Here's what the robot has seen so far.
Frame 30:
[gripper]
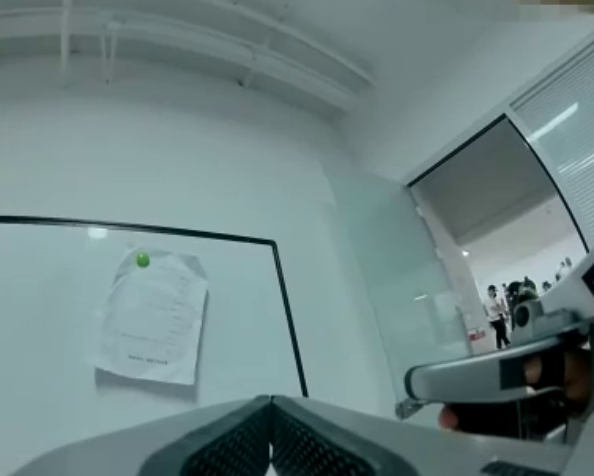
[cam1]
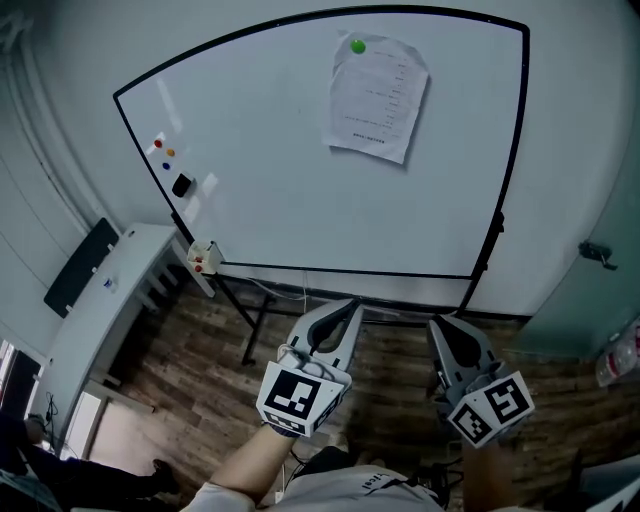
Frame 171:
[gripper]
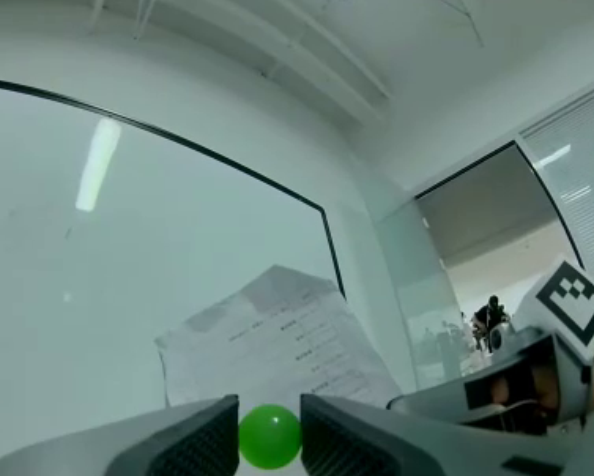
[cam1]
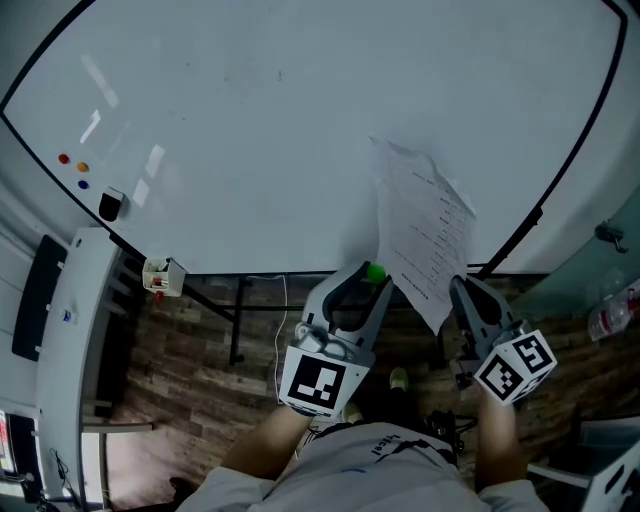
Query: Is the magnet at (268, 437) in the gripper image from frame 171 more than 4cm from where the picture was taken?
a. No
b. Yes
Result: b. Yes
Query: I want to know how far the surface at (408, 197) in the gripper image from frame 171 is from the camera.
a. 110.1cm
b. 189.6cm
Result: b. 189.6cm
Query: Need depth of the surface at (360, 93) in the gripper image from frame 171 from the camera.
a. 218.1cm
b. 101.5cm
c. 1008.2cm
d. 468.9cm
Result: a. 218.1cm
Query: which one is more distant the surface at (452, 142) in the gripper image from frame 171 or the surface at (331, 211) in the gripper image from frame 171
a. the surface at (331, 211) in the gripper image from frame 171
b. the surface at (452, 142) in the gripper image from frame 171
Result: b. the surface at (452, 142) in the gripper image from frame 171
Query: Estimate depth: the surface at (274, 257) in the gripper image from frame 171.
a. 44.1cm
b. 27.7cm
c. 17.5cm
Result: a. 44.1cm
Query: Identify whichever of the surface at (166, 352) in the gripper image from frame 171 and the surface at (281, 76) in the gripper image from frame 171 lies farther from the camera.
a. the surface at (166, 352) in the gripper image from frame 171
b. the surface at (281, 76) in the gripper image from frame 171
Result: b. the surface at (281, 76) in the gripper image from frame 171
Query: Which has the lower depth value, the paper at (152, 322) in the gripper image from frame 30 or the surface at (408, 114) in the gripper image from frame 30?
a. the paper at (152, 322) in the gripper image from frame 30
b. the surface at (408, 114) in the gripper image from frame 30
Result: a. the paper at (152, 322) in the gripper image from frame 30
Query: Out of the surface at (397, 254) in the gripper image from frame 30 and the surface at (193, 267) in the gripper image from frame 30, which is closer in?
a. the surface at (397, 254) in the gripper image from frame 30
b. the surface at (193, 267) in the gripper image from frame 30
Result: b. the surface at (193, 267) in the gripper image from frame 30
